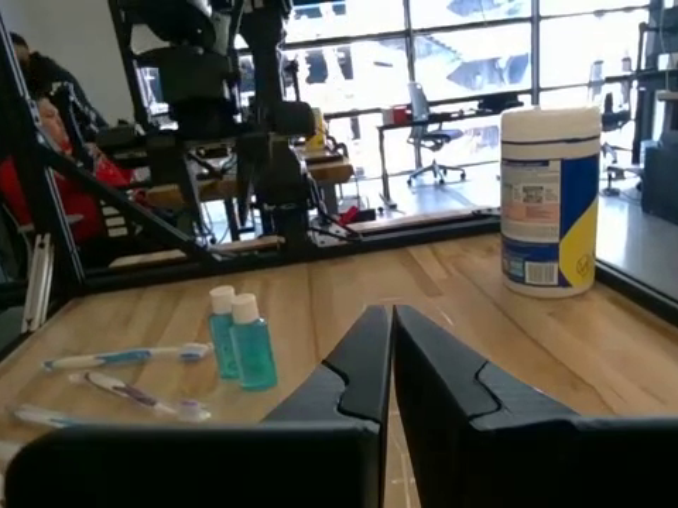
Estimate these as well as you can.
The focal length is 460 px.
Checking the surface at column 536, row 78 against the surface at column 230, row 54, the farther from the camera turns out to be the surface at column 536, row 78.
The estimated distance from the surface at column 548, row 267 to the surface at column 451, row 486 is 19 inches.
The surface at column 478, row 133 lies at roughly 171 inches from the camera.
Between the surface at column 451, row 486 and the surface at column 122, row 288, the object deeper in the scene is the surface at column 122, row 288.
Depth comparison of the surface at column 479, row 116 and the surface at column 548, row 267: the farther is the surface at column 479, row 116.
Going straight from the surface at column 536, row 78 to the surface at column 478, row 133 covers 27 inches.
